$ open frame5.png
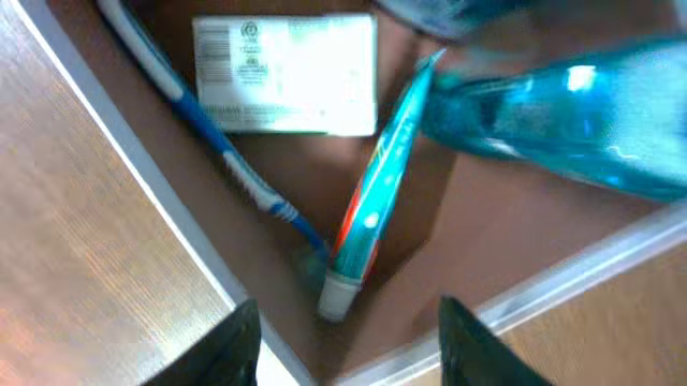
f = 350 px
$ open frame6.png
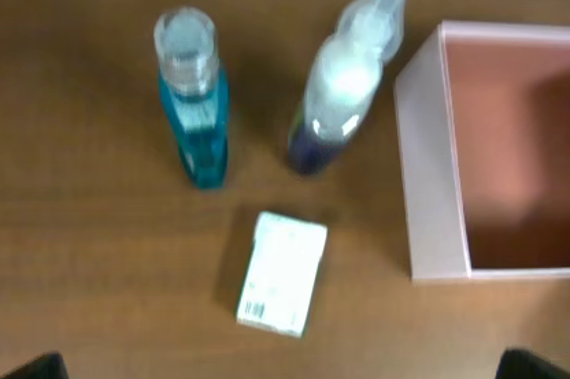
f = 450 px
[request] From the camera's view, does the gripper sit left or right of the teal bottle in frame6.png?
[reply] right
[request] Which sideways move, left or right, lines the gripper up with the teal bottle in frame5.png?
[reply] right
